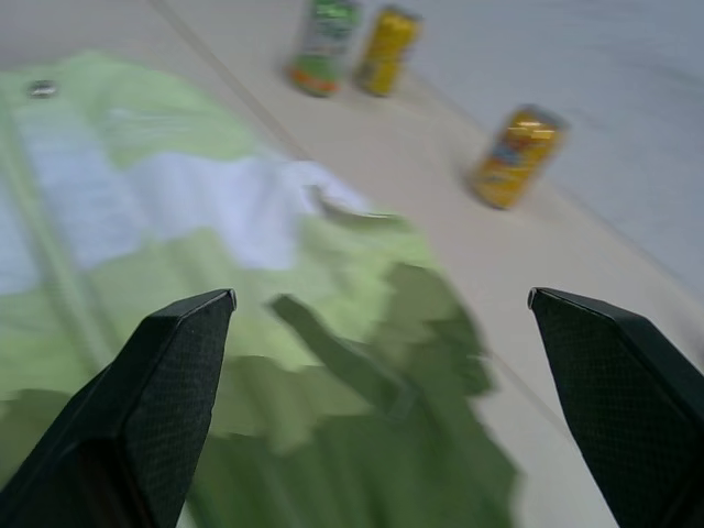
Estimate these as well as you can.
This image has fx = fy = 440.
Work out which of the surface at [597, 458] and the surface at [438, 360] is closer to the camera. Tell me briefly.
The nearer one is the surface at [597, 458].

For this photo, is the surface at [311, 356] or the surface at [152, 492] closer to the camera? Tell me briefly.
Closer: the surface at [152, 492]

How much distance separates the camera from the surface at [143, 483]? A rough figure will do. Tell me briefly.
Close to 6 centimeters.

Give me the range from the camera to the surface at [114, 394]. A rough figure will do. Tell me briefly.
It's about 6 centimeters away.

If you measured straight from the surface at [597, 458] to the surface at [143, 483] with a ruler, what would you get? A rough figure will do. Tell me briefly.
Around 8 centimeters.

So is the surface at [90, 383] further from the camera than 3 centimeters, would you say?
Yes

